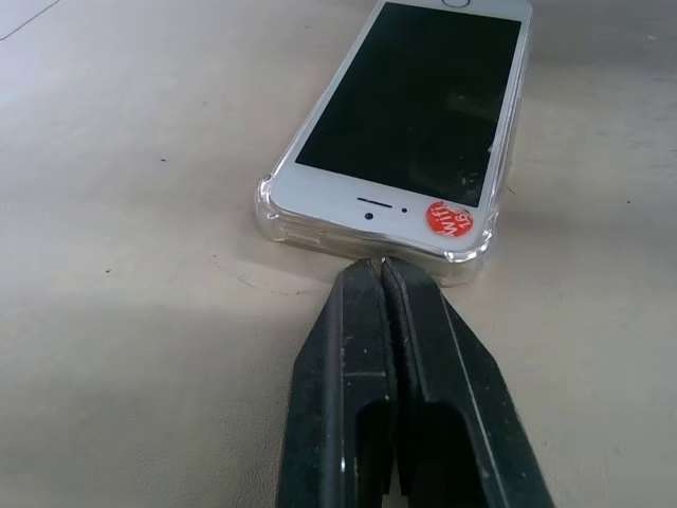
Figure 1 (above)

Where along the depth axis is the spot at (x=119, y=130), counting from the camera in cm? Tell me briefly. It's about 14 centimeters away.
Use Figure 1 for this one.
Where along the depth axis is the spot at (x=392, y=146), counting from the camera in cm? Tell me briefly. It's 11 centimeters away.
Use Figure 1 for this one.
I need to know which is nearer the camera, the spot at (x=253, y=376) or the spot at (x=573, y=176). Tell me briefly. The spot at (x=253, y=376) is closer to the camera.
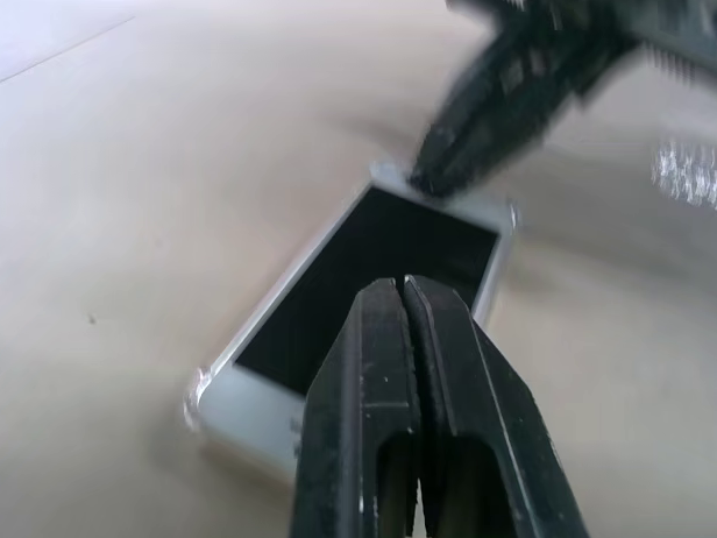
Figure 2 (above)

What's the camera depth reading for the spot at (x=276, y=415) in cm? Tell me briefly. I'd say 12 centimeters.
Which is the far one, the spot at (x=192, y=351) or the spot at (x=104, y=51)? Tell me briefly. My answer is the spot at (x=104, y=51).
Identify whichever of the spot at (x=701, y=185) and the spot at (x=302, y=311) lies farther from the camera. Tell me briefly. The spot at (x=701, y=185) is the farther one.
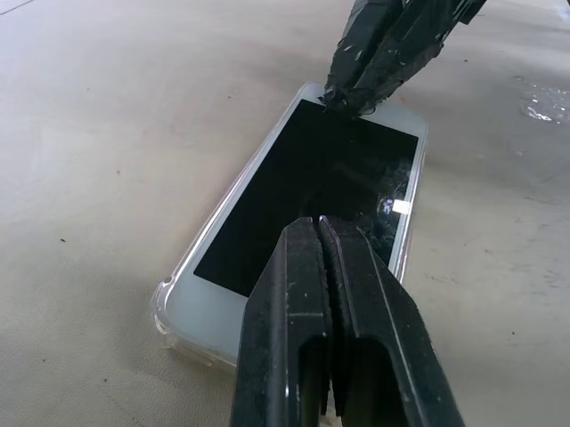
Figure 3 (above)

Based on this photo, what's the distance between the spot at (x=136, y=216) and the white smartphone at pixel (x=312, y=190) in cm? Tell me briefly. My estimate is 6 centimeters.
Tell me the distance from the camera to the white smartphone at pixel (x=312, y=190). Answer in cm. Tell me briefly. 13 centimeters, roughly.
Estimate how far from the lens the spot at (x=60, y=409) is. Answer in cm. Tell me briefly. About 8 centimeters from the camera.
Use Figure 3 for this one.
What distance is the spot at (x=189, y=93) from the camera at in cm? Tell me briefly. The camera is 16 centimeters from the spot at (x=189, y=93).
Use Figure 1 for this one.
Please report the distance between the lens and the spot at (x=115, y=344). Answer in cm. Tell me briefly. Depth: 9 centimeters.
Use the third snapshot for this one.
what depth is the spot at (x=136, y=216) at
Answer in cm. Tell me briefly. 11 centimeters.
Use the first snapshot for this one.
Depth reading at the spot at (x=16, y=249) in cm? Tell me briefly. It's roughly 11 centimeters from the lens.
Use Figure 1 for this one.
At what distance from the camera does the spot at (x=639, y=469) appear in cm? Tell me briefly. The camera is 7 centimeters from the spot at (x=639, y=469).
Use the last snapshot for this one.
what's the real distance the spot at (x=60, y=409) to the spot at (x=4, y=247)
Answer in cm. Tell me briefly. I'd say 5 centimeters.
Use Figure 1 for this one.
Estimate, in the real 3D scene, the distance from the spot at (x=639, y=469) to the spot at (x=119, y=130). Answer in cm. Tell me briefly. They're about 16 centimeters apart.
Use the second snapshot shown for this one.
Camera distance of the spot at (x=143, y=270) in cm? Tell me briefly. It's 15 centimeters away.
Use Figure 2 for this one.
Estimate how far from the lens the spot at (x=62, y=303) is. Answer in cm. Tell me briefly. About 14 centimeters.
